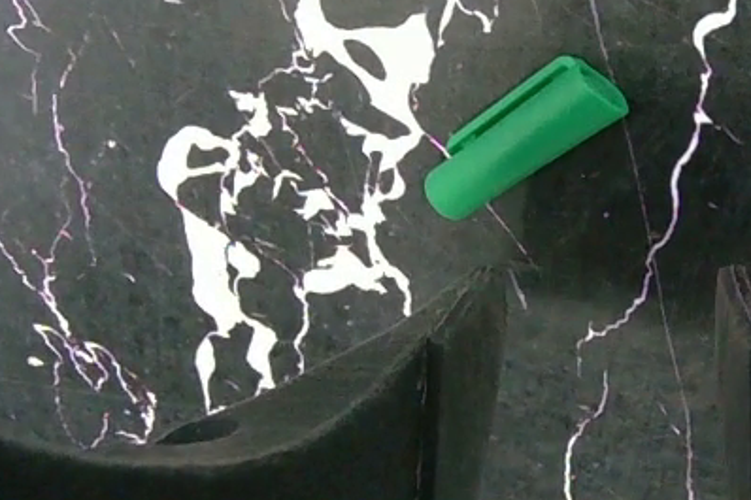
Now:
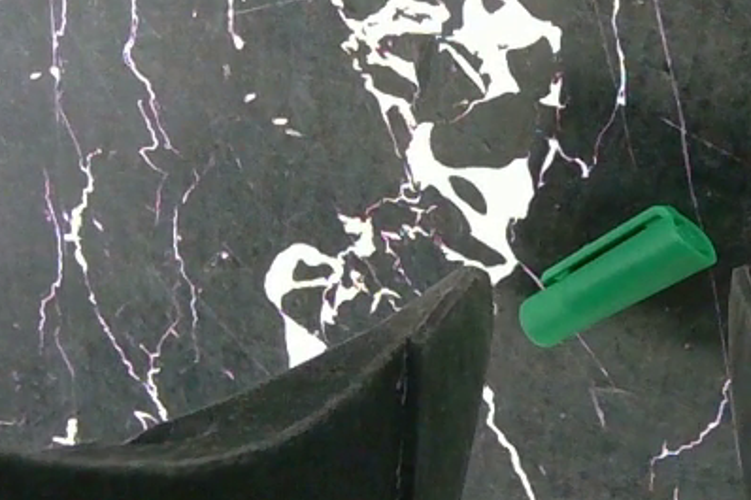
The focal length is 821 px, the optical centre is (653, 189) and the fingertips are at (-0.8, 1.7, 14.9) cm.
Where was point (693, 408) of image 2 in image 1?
[617, 284]
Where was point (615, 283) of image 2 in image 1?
[524, 146]
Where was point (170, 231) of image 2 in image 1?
[51, 120]
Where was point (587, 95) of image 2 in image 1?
out of view
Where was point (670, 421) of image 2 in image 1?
[595, 300]
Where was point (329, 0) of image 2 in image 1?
out of view
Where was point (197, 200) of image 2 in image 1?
[76, 84]
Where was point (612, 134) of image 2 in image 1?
out of view
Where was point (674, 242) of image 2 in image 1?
[583, 96]
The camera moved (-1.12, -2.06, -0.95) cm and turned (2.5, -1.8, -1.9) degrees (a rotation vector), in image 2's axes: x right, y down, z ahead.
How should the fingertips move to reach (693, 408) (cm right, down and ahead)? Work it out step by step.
Same point in image 1: (617, 284)
Lens distortion: small
With the camera's turn undone = (617, 284) rotated by (-2.5, 1.8, 1.9) degrees = (639, 320)
Disparity in y = 320 - 408 = -88 px
Pixels from centre = 320 - 189 = 131 px
Depth = (focal length × move down - pixels from centre × move ahead) / disparity = (821 × (-2.06) - 131 × (-0.95)) / (-88) = (-1691.26 - (-124.45)) / (-88) = -1566.81 / (-88) = 17.8 cm
Right of the camera = (x - centre x) × depth / focal length = (693 - 653) × 17.8 / 821 = 0.9 cm
Down from the camera = (y - centre y) × depth / focal length = (408 - 189) × 17.8 / 821 = 4.7 cm
Offset = (right, down, depth) - fingertips = (0.9, 4.7, 17.8) - (-0.8, 1.7, 14.9) = (1.7, 3.0, 2.9) cm
Between the fingers? no
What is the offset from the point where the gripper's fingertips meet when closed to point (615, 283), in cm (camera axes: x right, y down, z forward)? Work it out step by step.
Same point in image 1: (524, 146)
Lens distortion: small
With the camera's turn undone = (524, 146) rotated by (-2.5, 1.8, 1.9) degrees = (551, 178)
Disparity in y = 178 - 283 = -105 px
Pixels from centre = 178 - 189 = -11 px
Depth = (focal length × move down - pixels from centre × move ahead) / disparity = (821 × (-2.06) - (-11) × (-0.95)) / (-105) = (-1691.26 - 10.45) / (-105) = -1701.71 / (-105) = 16.2 cm
Right of the camera = (x - centre x) × depth / focal length = (615 - 653) × 16.2 / 821 = -0.7 cm
Down from the camera = (y - centre y) × depth / focal length = (283 - 189) × 16.2 / 821 = 1.9 cm
Offset = (right, down, depth) - fingertips = (-0.7, 1.9, 16.2) - (-0.8, 1.7, 14.9) = (0.1, 0.2, 1.3) cm
Between the fingers? maybe
